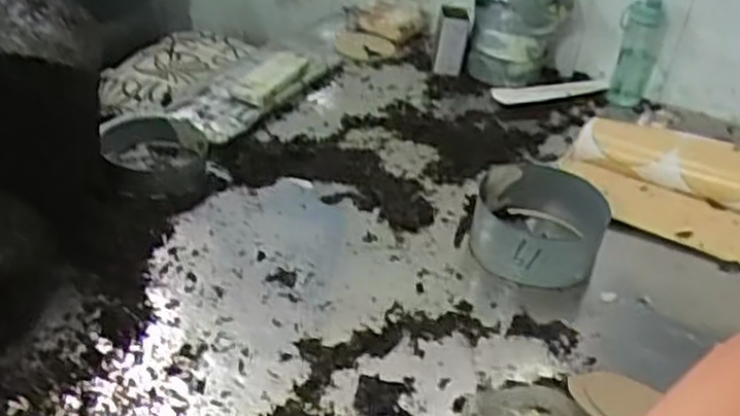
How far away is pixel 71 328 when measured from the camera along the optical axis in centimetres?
94.2

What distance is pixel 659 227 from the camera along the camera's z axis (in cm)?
123.6

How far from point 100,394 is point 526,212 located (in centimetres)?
71.5

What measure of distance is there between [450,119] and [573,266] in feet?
1.849

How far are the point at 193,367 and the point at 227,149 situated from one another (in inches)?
20.56

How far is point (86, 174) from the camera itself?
1.133 meters

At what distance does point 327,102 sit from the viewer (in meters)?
1.557

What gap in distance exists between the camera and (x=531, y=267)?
1.100m

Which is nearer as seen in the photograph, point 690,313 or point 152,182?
point 690,313

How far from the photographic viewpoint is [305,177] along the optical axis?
1286mm

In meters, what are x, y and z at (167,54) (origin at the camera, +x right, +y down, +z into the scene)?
(-0.481, -0.366, 1.848)

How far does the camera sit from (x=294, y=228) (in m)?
1.155

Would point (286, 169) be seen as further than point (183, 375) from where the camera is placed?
Yes

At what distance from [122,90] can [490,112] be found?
83.8 cm

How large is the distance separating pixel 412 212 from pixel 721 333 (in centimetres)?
48.0

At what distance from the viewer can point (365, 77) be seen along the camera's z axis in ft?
5.588

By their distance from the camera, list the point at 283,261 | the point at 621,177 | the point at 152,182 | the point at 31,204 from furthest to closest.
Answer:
the point at 621,177, the point at 152,182, the point at 283,261, the point at 31,204

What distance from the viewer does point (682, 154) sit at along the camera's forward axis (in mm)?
1386

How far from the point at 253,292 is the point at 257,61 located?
0.747m

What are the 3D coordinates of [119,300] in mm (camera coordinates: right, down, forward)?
(-321, 118, 994)

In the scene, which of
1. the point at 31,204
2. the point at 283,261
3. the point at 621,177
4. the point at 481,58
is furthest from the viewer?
the point at 481,58

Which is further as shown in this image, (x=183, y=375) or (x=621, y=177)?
(x=621, y=177)

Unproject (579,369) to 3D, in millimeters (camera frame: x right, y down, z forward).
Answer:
(265, 203, 980)
